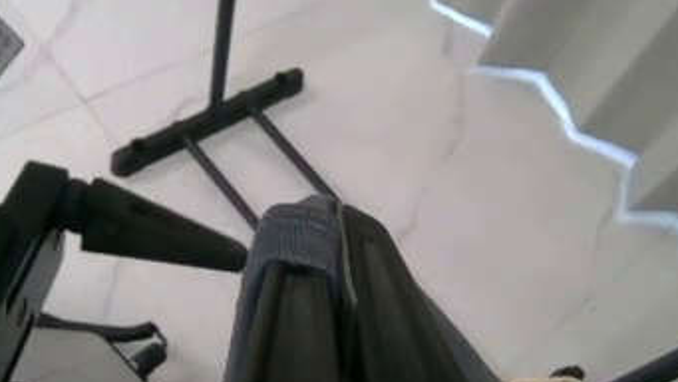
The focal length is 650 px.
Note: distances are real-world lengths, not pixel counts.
The Euclidean distance from the spot at (205,307) to the spot at (627,323) measures 0.738 m.
Taking depth into account, the spot at (251,134) and the spot at (508,24) are 0.563 m apart.
The distance from the camera to the spot at (390,205) is 1.174 m.
The range from the camera to the spot at (488,8) is 1.427 m.
Along the optical axis, the spot at (508,24) lies beyond the spot at (627,323) by 0.175 m.
The spot at (205,307) lies at roughly 0.974 m from the camera.
In this image, the depth of the spot at (251,134) is roughly 1.180 m.
A straight line from the spot at (390,205) to the spot at (488,8) would be 0.530 m long.
